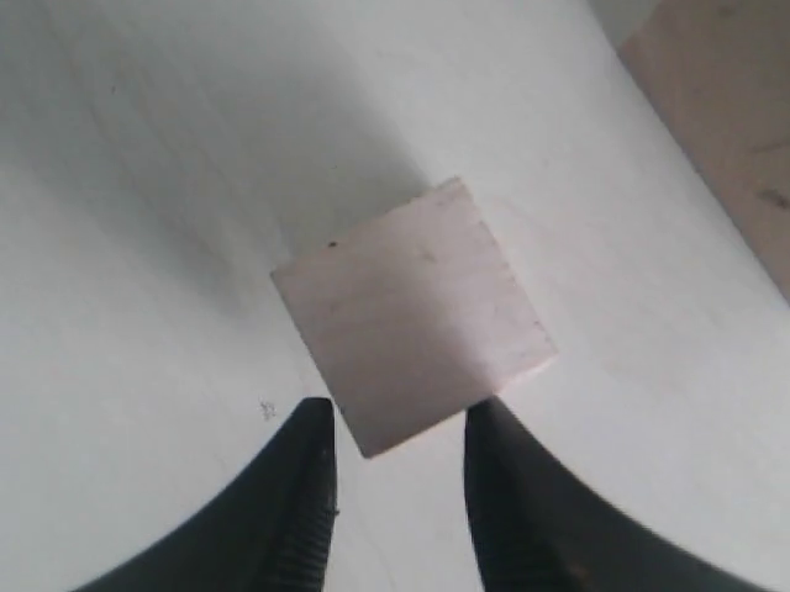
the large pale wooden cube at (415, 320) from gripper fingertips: 2.6 cm.
